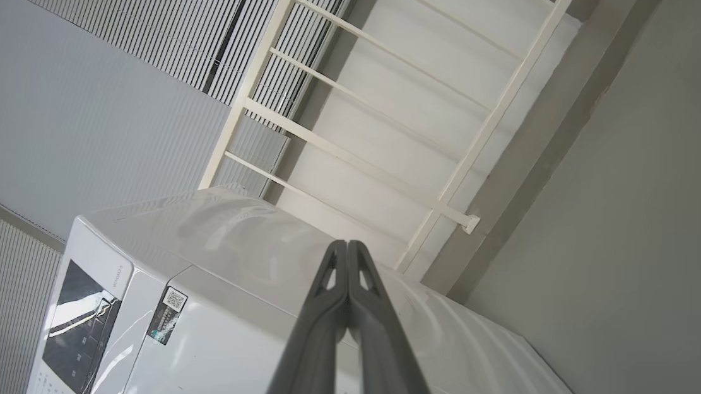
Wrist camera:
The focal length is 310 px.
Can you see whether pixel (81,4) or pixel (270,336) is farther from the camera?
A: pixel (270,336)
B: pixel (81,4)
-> B
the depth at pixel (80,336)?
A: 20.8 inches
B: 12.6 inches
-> B
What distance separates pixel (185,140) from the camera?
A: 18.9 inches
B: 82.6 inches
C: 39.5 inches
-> C
